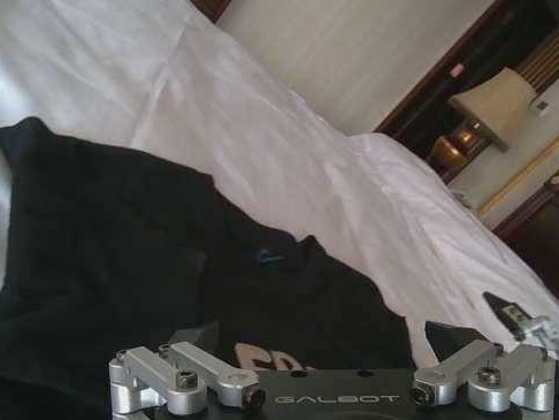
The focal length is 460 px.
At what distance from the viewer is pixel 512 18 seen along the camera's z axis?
333.0 cm

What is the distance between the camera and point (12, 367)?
19.7cm

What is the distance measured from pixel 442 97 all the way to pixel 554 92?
3.855ft

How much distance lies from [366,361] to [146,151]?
0.308 m

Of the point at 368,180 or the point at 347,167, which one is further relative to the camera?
the point at 368,180

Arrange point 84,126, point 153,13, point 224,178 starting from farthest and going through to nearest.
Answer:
point 153,13 > point 224,178 > point 84,126

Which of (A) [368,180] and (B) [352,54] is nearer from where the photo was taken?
(A) [368,180]

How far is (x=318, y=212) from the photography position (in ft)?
2.313

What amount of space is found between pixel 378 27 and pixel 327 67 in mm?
478

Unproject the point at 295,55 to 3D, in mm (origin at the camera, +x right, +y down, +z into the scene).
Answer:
(119, -1153, 3437)

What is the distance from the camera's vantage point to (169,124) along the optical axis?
0.533 metres

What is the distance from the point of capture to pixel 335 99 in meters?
3.650

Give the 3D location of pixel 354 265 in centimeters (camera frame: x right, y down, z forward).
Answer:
(10.9, 8.0, 64.9)

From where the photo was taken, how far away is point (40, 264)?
244 mm

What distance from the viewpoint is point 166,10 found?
0.994m

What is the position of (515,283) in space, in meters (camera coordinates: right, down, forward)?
(0.552, 0.172, 1.026)

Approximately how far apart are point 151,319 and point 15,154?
0.459 feet

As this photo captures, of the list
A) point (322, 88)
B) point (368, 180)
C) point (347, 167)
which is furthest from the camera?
point (322, 88)

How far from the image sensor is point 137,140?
0.447m

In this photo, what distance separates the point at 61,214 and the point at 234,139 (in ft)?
1.377

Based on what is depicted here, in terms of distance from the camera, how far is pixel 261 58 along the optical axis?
11.145 feet

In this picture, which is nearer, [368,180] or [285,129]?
[285,129]

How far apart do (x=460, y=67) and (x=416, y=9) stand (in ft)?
1.827
